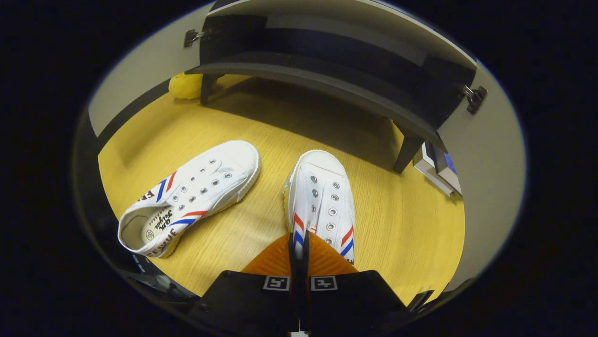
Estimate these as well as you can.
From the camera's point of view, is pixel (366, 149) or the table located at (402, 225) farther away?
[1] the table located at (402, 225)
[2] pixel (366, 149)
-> [2] pixel (366, 149)
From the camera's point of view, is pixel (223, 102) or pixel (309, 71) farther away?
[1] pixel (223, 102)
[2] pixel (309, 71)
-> [1] pixel (223, 102)
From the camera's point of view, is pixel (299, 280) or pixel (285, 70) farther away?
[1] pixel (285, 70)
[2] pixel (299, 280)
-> [1] pixel (285, 70)
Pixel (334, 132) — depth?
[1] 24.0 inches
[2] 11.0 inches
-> [2] 11.0 inches
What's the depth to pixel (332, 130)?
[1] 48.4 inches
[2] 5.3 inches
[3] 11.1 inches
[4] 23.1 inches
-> [3] 11.1 inches
